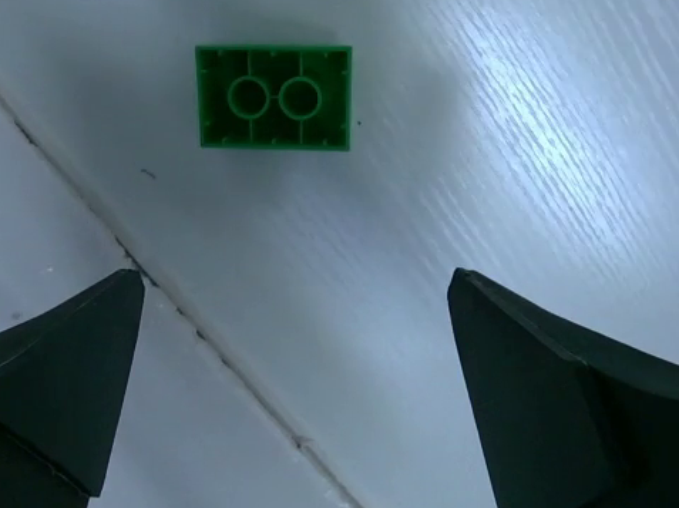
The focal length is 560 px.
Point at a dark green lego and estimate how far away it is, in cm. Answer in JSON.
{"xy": [268, 96], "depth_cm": 17.1}
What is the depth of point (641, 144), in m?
0.182
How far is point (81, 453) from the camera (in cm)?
10.9
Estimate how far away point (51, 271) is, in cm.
21.8
